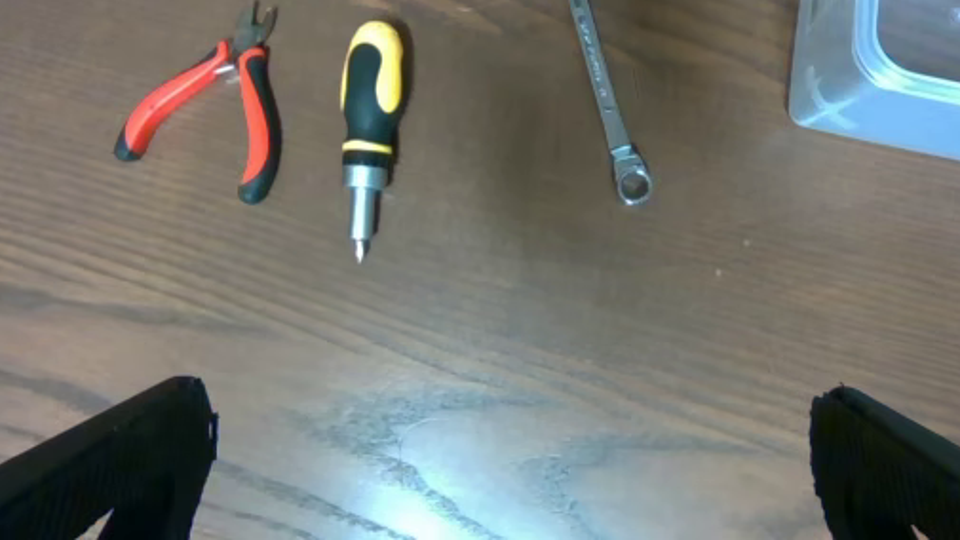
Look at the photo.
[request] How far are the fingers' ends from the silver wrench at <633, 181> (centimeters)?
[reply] 23.7 cm
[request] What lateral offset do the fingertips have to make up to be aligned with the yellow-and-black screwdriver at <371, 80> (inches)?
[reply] left by 2.7 in
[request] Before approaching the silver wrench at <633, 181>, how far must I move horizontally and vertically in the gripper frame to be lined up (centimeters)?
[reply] right by 6.2 cm, then down by 6.0 cm
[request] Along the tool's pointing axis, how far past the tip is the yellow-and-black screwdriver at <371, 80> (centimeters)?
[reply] 22.7 cm
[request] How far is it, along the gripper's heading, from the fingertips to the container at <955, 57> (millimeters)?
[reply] 258 mm
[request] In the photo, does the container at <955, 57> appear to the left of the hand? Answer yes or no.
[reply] no
